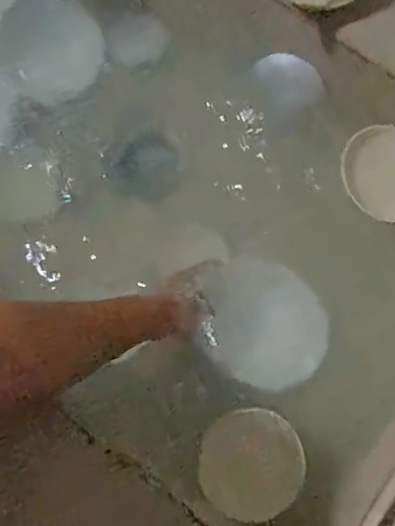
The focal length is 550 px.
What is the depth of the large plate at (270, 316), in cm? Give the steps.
Edge pixels: (260, 257), (260, 391)
True size ≈ 16.0 cm
Apparent size = 391 - 257 = 134 px
Distance from the camera = focal length · true size / apparent size = 550 · 16.0 / 134 = 65.7 cm
